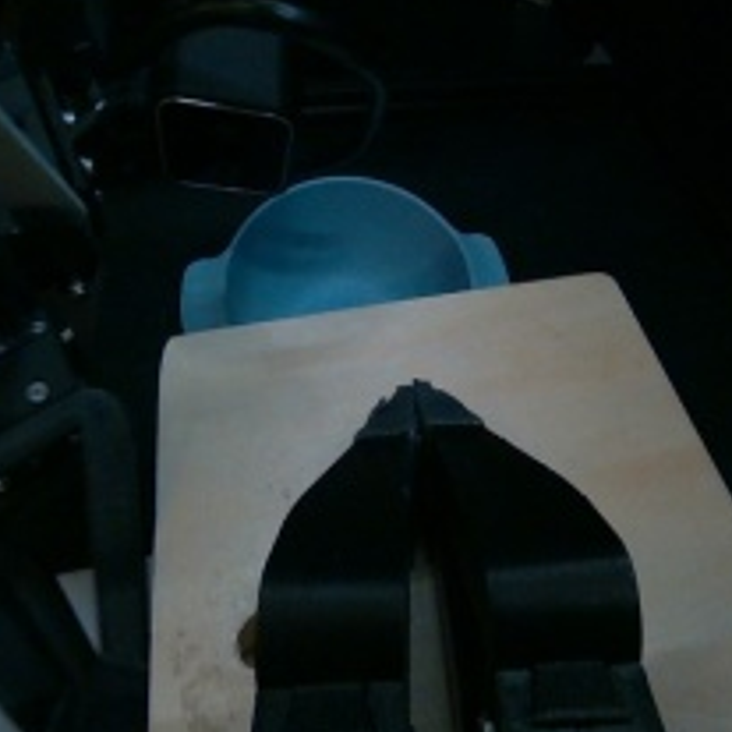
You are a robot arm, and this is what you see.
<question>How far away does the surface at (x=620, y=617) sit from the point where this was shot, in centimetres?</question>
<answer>The depth is 7.1 cm.</answer>
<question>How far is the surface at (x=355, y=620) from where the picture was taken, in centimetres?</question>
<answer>Maybe 7.2 cm.</answer>
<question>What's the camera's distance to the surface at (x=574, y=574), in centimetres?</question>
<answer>It's 7.3 cm away.</answer>
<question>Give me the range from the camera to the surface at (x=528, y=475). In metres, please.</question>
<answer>Roughly 0.093 m from the viewpoint.</answer>
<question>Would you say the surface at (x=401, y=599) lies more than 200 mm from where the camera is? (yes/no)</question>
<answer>no</answer>
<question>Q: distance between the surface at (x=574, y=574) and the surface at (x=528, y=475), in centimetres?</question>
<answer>My estimate is 2.2 cm.</answer>
